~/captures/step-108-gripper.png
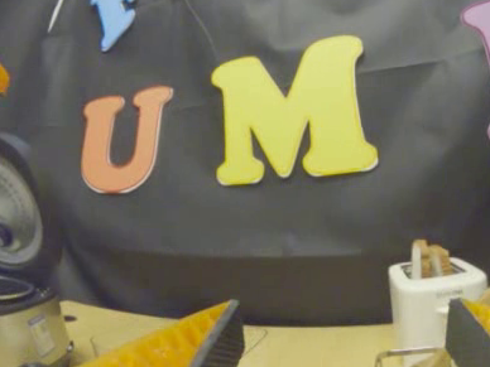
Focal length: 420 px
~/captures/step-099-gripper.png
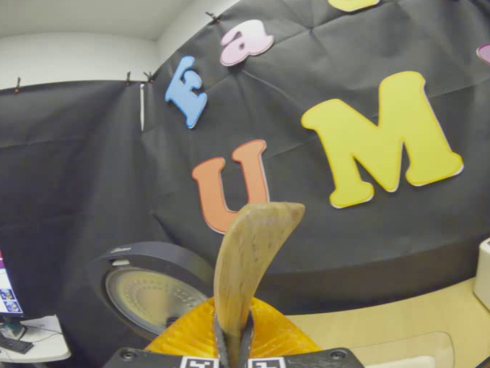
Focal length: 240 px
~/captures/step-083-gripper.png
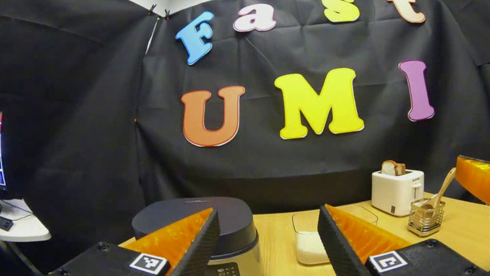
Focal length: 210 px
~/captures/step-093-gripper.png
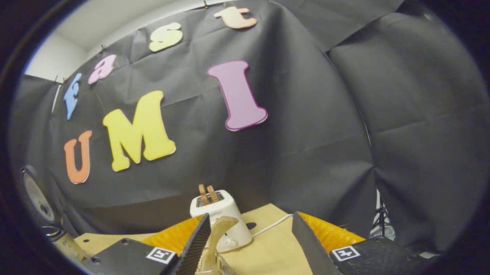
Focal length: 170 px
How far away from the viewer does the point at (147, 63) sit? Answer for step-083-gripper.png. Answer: 1023 mm
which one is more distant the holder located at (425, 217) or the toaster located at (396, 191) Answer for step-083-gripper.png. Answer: The toaster
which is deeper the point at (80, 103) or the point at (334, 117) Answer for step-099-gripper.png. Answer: The point at (80, 103)
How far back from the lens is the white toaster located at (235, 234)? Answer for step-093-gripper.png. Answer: 339 mm
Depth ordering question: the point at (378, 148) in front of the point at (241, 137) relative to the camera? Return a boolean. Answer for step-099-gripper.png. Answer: True
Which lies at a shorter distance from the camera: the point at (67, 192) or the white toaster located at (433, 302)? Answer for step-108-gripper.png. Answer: The white toaster located at (433, 302)
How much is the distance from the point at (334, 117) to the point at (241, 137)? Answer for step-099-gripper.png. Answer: 319 mm
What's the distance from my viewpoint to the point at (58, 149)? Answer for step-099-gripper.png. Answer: 836 mm
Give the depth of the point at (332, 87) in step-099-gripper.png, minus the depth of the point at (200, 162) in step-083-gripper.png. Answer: -251 mm
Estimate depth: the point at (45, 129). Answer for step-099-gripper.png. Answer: 802 mm
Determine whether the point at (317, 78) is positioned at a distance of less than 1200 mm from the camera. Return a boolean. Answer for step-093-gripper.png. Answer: True
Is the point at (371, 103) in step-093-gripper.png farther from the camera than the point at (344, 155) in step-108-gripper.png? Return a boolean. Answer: False
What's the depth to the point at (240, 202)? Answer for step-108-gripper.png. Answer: 872 mm
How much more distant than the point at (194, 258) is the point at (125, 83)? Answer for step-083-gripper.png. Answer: 847 mm
